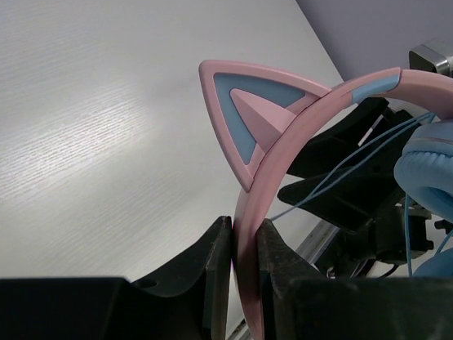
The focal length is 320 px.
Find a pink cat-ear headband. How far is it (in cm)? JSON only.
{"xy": [266, 110], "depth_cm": 12.7}
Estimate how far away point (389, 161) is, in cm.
25.2
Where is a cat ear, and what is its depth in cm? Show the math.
Pixel: (253, 101)
Edges: (199, 67), (281, 134)
Span in the image = √((281 − 199)² + (134 − 67)²) = 106 px
Real span ≈ 4.1 cm
Depth = focal length × real span ÷ span in the image = 320 × 4.1 ÷ 106 = 12.4 cm
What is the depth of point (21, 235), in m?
0.32
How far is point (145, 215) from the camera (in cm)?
40.0
